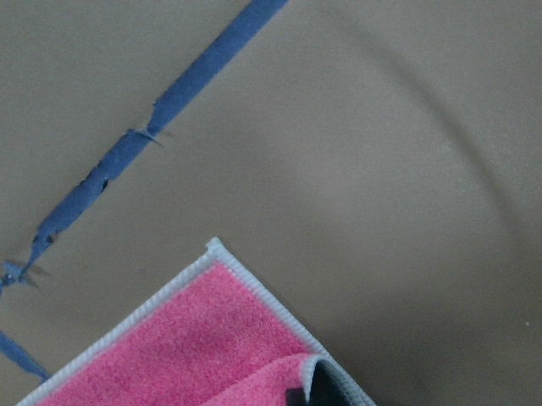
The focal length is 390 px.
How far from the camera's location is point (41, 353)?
0.19 metres

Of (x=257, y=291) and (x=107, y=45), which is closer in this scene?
(x=107, y=45)

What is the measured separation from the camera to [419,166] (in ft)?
0.56

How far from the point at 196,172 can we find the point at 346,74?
77 mm

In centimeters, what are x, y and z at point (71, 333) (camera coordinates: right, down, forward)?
(-9.8, 6.5, 19.2)

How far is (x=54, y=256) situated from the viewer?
0.18 m

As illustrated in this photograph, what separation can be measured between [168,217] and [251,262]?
0.04 metres

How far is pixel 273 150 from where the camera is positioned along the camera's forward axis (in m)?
0.17

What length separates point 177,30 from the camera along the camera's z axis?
16.3 cm

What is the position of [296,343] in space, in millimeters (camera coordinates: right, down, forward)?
(12, 69, 190)

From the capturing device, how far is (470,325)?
18.7 centimetres

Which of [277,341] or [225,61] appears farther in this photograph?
[277,341]

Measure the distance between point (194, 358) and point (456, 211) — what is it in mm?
142

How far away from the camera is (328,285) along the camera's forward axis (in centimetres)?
18.5

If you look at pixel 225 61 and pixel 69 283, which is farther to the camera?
pixel 69 283

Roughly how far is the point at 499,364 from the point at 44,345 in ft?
0.74

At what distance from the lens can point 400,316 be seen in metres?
0.19

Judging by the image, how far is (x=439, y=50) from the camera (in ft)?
0.53

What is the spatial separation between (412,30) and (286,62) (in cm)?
5.3

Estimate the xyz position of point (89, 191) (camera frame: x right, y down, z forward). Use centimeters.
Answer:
(-8.3, -0.5, 17.7)

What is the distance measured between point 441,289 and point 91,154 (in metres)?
0.17
